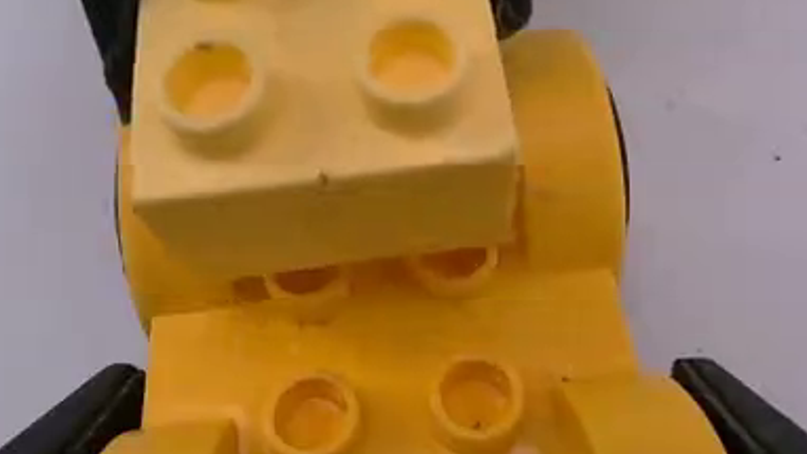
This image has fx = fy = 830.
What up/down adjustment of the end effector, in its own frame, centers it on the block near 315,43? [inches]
Move 1.8 inches up.
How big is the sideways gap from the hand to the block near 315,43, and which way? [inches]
My estimate is 0.4 inches left.
